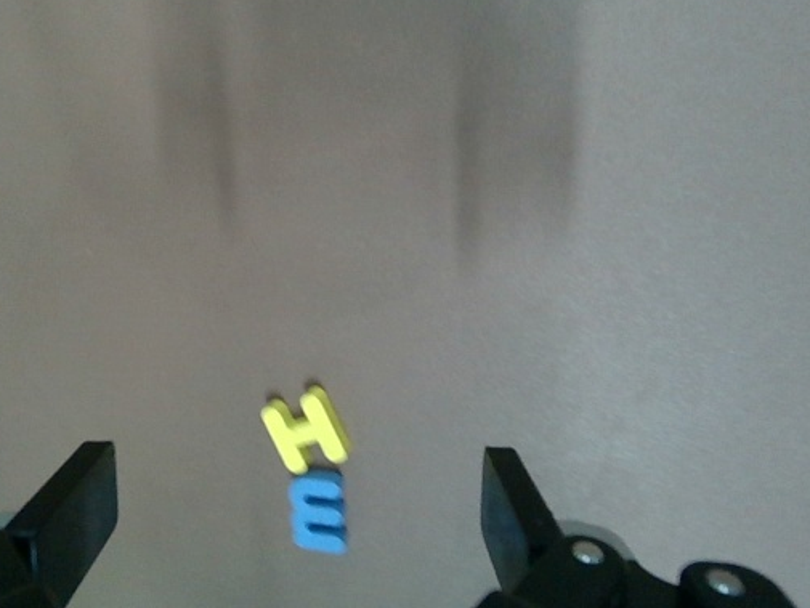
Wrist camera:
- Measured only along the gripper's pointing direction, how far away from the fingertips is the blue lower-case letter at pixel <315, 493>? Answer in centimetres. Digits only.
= 10.5
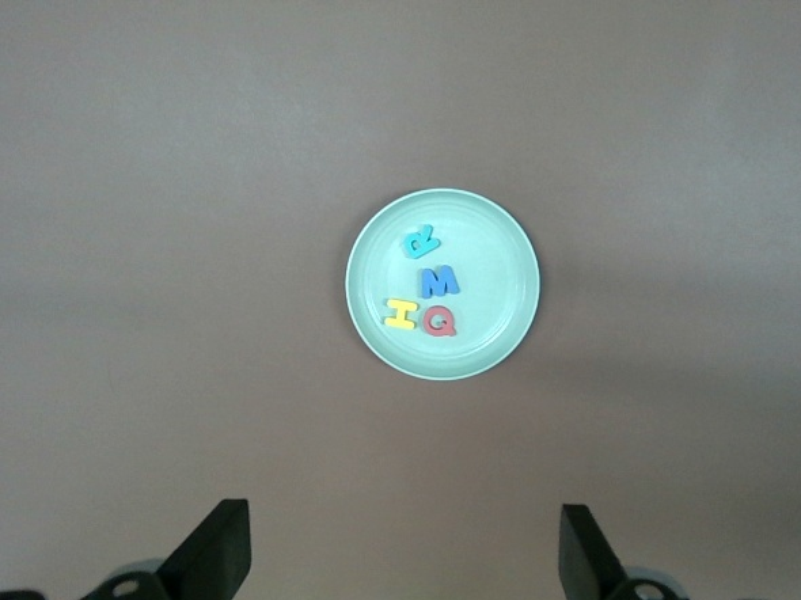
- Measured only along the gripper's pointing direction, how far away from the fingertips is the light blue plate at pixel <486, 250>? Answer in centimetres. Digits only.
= 40.3
